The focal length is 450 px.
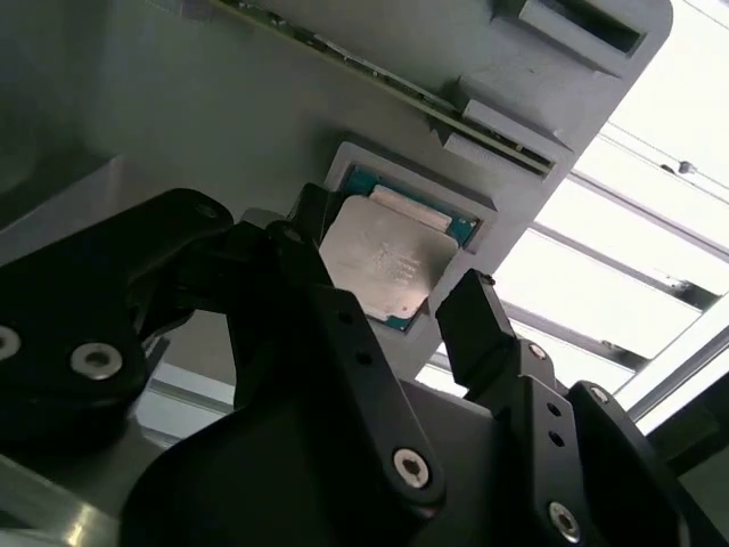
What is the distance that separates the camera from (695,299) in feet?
0.62

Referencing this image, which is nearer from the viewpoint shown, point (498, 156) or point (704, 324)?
point (498, 156)

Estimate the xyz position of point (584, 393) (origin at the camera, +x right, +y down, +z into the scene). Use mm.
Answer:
(54, 30, 109)

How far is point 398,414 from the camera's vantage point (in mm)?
70

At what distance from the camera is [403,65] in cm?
13.7

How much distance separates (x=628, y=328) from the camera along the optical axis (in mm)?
197

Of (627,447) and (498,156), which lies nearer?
(627,447)

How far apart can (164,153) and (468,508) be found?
144 mm

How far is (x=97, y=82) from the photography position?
0.14 metres

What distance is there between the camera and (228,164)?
157 millimetres

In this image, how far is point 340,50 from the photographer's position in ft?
0.44

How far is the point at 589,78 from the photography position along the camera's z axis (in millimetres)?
137

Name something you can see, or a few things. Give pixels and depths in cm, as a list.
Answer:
- cpu [382, 266]: 15.9 cm

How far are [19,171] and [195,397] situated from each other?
0.13m

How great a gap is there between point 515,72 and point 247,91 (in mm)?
84

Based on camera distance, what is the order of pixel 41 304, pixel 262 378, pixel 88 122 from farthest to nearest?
pixel 88 122 → pixel 262 378 → pixel 41 304

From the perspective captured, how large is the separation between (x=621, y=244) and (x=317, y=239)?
0.416ft

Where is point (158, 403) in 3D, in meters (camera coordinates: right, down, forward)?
(-0.106, 0.069, 0.232)
